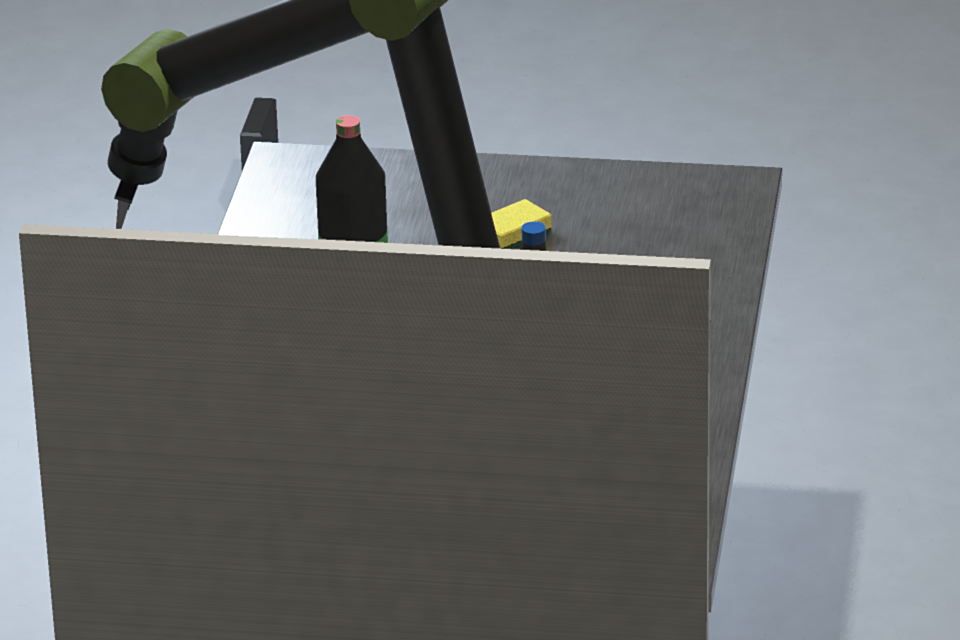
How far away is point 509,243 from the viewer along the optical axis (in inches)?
224.89

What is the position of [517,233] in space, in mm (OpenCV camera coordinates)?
(50, -114, 5714)

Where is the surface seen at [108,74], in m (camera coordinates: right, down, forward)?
(-0.455, -0.300, 5.282)

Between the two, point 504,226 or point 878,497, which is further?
point 878,497

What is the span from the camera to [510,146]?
7.37 m

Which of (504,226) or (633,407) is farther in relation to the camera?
(504,226)

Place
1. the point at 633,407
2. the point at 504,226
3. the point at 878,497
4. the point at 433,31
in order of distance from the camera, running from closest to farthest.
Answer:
the point at 633,407 < the point at 433,31 < the point at 504,226 < the point at 878,497

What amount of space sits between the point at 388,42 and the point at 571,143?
7.517ft

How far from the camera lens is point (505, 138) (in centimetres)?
739.4

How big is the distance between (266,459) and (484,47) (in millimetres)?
2950

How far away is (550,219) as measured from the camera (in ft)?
18.84

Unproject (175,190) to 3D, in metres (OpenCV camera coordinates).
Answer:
(-0.512, -0.218, 7.263)

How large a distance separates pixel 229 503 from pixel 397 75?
1.930 ft

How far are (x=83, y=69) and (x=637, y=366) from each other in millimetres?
3127

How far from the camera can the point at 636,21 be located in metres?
7.76

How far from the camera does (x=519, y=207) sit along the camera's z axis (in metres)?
5.76

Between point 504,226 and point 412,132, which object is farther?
point 504,226

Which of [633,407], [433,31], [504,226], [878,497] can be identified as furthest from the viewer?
[878,497]

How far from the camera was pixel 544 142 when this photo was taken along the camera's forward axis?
7379mm

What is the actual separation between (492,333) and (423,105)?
1.656ft

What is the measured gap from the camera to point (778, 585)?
622.3 centimetres

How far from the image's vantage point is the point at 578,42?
769.5 centimetres

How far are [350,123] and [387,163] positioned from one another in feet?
1.82
